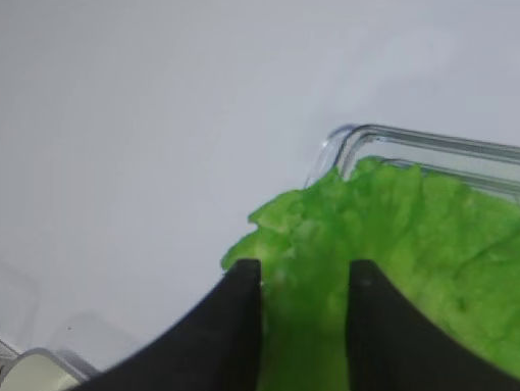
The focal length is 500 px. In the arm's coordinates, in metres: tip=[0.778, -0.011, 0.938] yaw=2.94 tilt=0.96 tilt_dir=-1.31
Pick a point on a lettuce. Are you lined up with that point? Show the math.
Lettuce: at (512, 289)
Where the gripper would land if lowered straight down: (303, 297)
Error right in the image ≈ 0.040 m
Error up in the image ≈ 0.007 m
Image right, in the arm's axes = (cos(yaw), sin(yaw)) = (cos(2.94), sin(2.94)) = (-0.980, 0.200)
Image up, in the arm's axes = (-sin(yaw), cos(yaw)) = (-0.200, -0.980)
Move = error right * image right + error up * image up = 0.040 * (-0.980, 0.200) + 0.007 * (-0.200, -0.980) = (-0.041, 0.001) m
Goal = tip + move = (0.778, -0.011) + (-0.041, 0.001) = (0.737, -0.010) m
Distance to move = sqrt((-0.041)^2 + 0.001^2) = 0.041 m
Lined up (within 0.02 m)? 0.041 >= 0.02, so no
